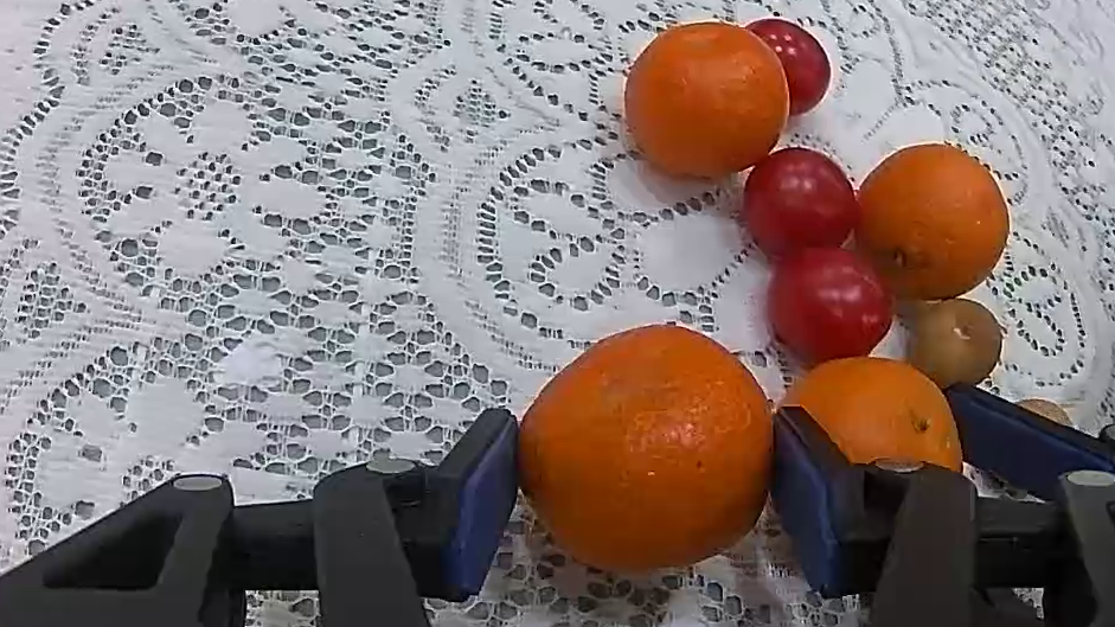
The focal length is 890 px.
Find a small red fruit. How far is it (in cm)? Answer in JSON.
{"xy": [815, 82], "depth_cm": 26.9}
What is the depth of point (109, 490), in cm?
14.2
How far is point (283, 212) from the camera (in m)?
0.192
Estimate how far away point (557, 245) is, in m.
0.220
